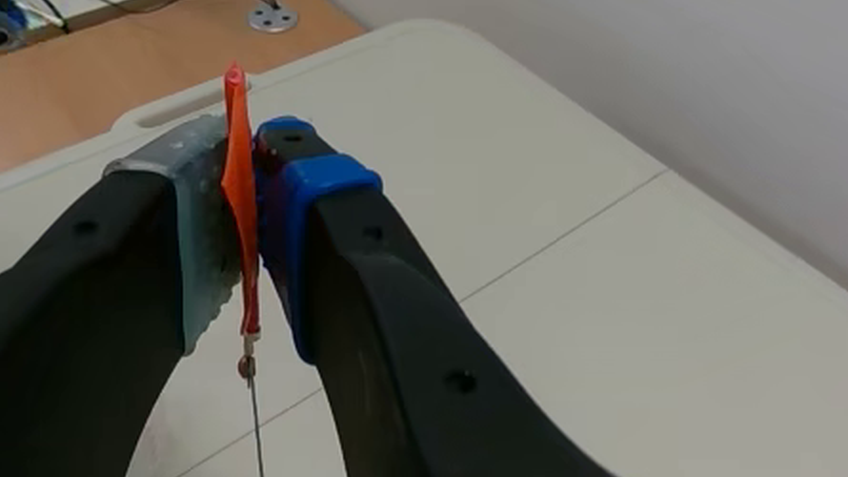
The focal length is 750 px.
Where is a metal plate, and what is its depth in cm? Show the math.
Position in the image: (263, 18)
Endpoints: (248, 18), (298, 18)
Span in pixels = 298 - 248 = 50 px
True span: about 7.2 cm
Distance = focal length * true span / span in pixels = 750 * 7.2 / 50 = 108.0 cm
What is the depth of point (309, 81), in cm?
64.4
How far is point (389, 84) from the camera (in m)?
0.646
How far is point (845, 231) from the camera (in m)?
0.612
